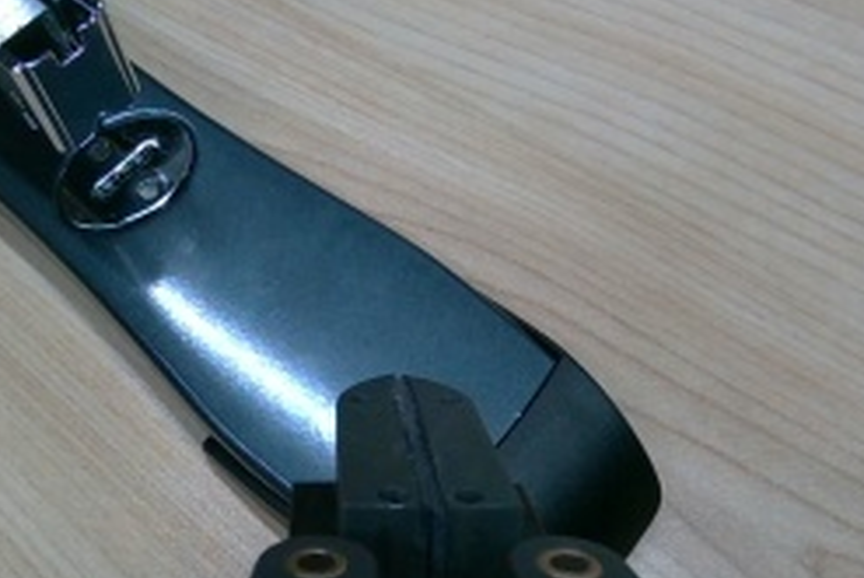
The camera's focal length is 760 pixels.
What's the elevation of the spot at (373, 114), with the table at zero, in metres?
About 0.000m
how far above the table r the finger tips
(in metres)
About 0.020m
